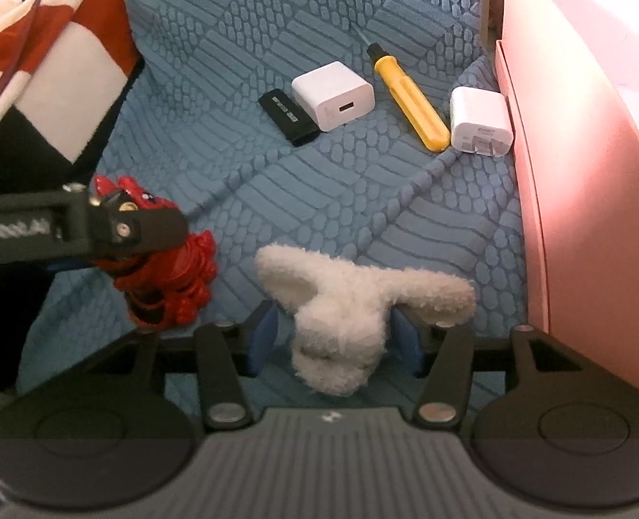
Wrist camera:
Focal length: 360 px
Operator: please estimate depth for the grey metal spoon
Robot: not in view
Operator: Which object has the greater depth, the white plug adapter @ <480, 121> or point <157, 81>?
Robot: point <157, 81>
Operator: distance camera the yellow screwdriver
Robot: 0.224 meters
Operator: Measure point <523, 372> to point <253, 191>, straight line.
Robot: 0.189 meters
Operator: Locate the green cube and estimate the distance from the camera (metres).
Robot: not in the image
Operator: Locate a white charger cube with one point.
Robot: <333, 95>
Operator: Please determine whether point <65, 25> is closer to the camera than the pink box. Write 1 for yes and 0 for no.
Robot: 0
